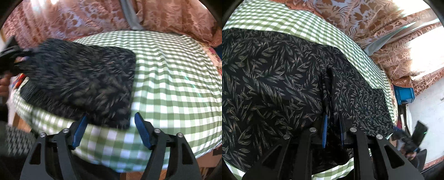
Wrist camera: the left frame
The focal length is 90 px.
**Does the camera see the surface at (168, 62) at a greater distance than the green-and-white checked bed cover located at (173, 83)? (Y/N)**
Y

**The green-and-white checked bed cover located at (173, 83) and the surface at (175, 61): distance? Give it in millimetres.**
around 110 millimetres

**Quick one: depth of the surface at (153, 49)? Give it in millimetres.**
around 264 millimetres

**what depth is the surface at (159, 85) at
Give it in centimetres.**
around 18.1 centimetres

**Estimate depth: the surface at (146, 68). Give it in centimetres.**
around 22.0 centimetres

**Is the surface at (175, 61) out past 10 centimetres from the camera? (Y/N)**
Y

